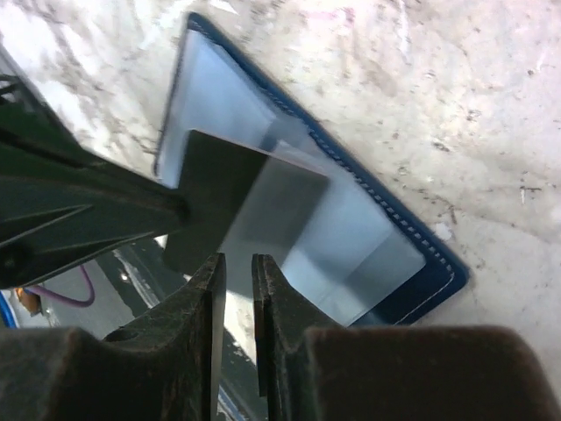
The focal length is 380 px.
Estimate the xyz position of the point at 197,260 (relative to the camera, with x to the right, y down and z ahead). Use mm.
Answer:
(-38, 23, 172)

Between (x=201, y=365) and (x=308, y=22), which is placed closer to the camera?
(x=201, y=365)

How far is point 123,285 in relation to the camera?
356 mm

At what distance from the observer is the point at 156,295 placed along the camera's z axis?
311mm

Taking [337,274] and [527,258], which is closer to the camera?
[527,258]

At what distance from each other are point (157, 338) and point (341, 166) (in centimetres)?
9.4

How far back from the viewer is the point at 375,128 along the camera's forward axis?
0.426 feet

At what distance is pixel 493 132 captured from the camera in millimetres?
106

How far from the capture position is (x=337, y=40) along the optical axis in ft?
0.43

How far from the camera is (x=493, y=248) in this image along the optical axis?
0.12 metres

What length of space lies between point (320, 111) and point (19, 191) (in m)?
0.11

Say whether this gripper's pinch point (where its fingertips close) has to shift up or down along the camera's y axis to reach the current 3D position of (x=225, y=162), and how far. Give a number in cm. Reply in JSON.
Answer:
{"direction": "up", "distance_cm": 3.7}

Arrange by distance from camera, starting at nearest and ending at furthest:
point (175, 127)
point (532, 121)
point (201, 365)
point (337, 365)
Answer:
1. point (337, 365)
2. point (201, 365)
3. point (532, 121)
4. point (175, 127)

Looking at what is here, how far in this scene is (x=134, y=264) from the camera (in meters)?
0.32

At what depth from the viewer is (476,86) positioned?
0.10 m

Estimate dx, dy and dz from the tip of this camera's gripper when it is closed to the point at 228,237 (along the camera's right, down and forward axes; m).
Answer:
(-0.007, -0.008, 0.014)

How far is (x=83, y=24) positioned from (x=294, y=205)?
22.4cm

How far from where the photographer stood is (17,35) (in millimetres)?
377

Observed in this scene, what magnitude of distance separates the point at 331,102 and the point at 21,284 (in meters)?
0.14

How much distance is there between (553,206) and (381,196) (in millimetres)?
48

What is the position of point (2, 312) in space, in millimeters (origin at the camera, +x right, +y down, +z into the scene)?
(-1488, 547, 1923)

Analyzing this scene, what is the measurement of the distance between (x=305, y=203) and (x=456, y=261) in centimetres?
5.6

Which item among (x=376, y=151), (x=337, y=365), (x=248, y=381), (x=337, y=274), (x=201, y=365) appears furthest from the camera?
(x=248, y=381)

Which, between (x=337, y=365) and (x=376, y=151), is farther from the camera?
(x=376, y=151)

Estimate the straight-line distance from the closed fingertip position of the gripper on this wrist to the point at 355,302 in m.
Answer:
0.05

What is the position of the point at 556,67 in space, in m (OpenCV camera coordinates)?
(0.065, -0.034, 0.093)

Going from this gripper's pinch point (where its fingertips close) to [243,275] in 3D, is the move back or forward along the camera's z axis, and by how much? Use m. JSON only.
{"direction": "forward", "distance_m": 0.025}
